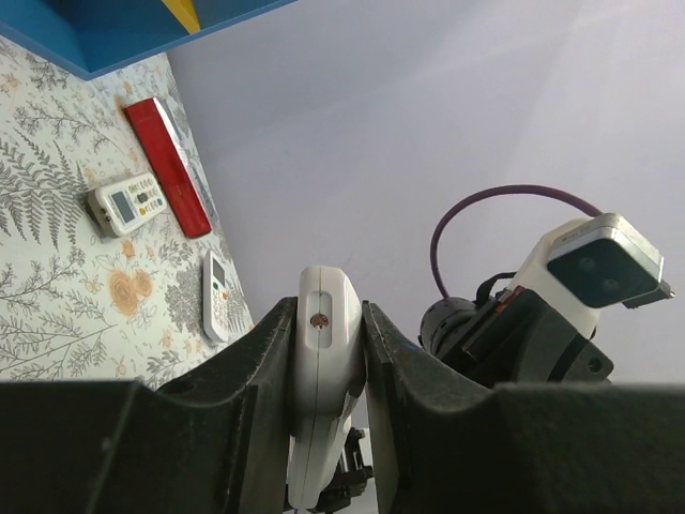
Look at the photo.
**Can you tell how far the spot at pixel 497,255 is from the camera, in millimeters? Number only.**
785

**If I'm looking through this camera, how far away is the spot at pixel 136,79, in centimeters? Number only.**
60

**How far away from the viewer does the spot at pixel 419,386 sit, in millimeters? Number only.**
76

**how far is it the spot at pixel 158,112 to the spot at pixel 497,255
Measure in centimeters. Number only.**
61

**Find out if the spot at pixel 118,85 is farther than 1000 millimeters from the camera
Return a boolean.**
False

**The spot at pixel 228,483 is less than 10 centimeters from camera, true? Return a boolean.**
True

